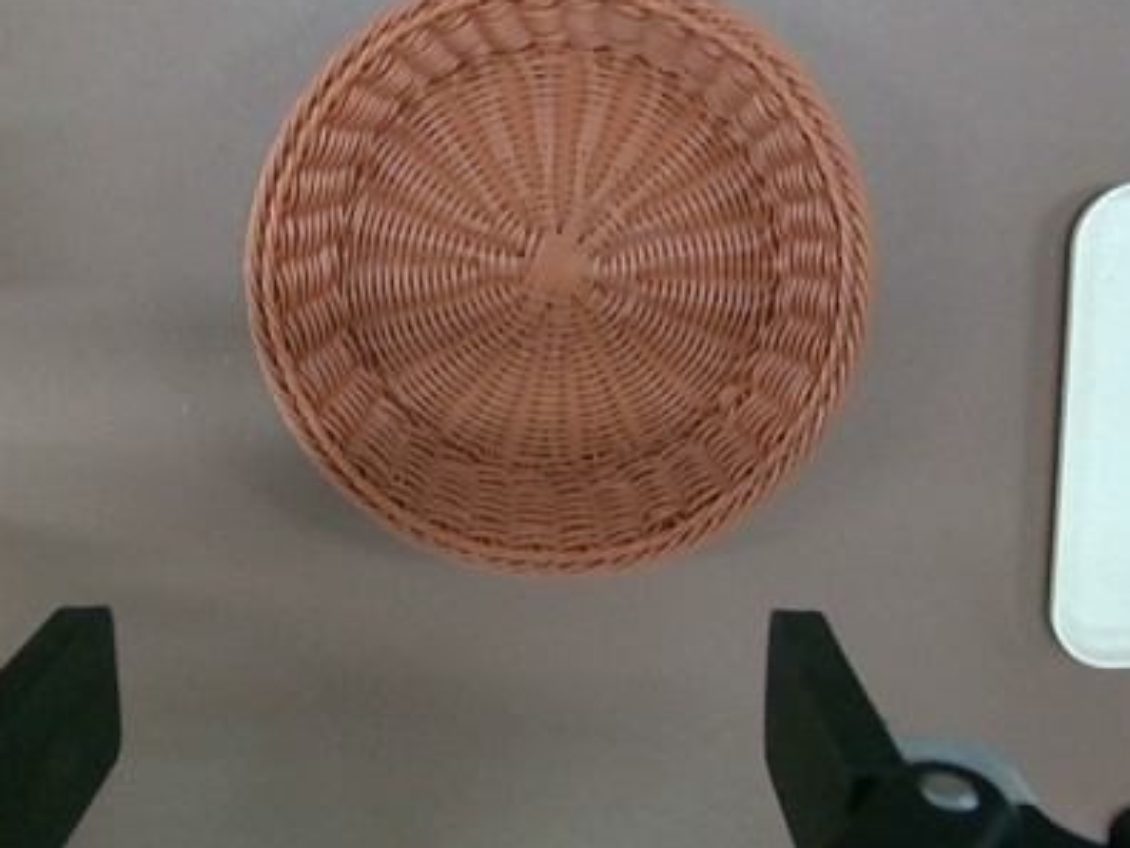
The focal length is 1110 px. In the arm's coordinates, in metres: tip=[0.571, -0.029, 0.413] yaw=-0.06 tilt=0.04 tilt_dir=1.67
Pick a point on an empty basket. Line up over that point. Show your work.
Empty basket: pixel (557, 264)
Spot straight below the gripper: (508, 273)
Error right in the picture ~ 0.025 m
Error up in the picture ~ 0.004 m
Picture right, in the arm's axes = (cos(yaw), sin(yaw)) = (cos(-0.06), sin(-0.06)) = (0.998, -0.060)
Picture up, in the arm's axes = (-sin(yaw), cos(yaw)) = (0.060, 0.998)
Move = error right * picture right + error up * picture up = 0.025 * (0.998, -0.060) + 0.004 * (0.060, 0.998) = (0.025, 0.002) m
Goal = tip + move = (0.571, -0.029) + (0.025, 0.002) = (0.596, -0.027) m
Distance to move = sqrt(0.025**2 + 0.002**2) = 0.025 m
Lined up before the move (within 0.02 m)? 0.025 >= 0.02, so no
